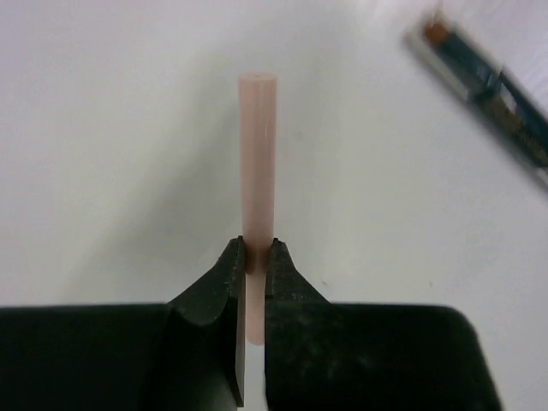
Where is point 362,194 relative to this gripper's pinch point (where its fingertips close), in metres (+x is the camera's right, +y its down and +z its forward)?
(0.050, -0.024, 0.022)

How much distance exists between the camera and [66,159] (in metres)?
0.180

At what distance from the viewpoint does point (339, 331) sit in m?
0.032

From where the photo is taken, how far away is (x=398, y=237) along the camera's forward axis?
180 mm

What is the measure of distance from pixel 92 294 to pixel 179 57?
0.550 feet

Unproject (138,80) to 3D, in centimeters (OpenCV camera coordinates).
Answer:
(-6.5, -5.9, 15.7)

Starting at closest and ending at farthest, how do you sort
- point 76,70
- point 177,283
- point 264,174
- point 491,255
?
point 264,174 < point 76,70 < point 491,255 < point 177,283

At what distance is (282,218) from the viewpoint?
7.18 inches

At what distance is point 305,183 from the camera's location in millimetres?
171

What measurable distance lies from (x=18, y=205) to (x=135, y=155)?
0.087m

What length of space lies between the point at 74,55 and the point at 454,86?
0.172 meters

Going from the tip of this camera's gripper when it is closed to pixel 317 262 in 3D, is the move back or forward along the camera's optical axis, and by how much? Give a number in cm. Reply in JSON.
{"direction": "forward", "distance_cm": 4.4}

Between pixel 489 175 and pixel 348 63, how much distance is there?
3.39 inches

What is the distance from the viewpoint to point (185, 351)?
4.8 centimetres

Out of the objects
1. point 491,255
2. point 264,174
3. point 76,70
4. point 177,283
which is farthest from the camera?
point 177,283

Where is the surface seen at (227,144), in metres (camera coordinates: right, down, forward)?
(-0.025, -0.030, 0.166)

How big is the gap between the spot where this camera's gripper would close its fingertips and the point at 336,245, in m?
0.055

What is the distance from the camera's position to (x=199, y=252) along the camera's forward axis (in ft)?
0.653

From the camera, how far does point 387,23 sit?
0.135 metres

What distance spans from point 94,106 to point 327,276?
0.154 m

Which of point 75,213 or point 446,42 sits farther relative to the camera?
point 75,213

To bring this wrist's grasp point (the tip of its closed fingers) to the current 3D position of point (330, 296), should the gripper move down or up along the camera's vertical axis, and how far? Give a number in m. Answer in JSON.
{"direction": "down", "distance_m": 0.037}

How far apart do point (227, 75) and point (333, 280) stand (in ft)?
0.414

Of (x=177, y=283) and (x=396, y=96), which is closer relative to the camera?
(x=396, y=96)

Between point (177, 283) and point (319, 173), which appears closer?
point (319, 173)

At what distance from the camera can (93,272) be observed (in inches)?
8.50

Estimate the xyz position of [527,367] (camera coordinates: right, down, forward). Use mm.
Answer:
(162, 105, 215)
